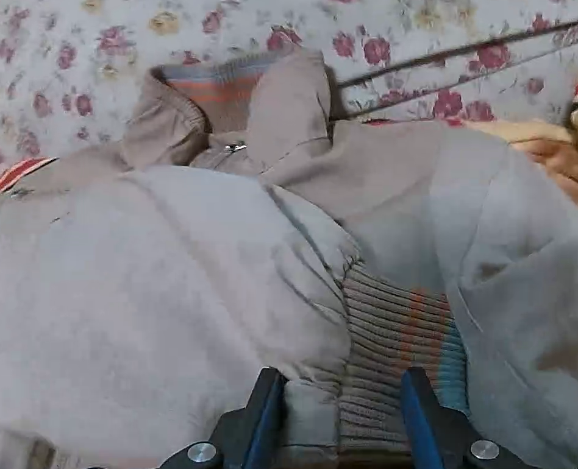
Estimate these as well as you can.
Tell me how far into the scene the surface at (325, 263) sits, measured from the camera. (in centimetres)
13.2 cm.
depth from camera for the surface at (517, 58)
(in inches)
8.5 in.
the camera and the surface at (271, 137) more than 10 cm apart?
Yes.
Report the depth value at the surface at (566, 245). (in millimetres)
114 mm.
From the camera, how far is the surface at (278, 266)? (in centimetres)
12.9 cm.
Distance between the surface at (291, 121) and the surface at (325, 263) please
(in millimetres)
113 mm.
